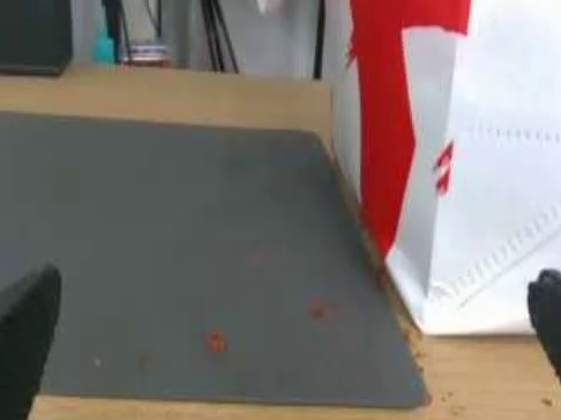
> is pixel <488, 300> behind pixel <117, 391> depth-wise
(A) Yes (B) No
A
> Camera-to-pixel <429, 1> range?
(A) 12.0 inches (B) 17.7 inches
A
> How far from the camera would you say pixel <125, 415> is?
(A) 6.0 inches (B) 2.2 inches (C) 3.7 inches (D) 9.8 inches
D
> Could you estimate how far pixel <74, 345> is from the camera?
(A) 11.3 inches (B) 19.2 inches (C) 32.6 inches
A
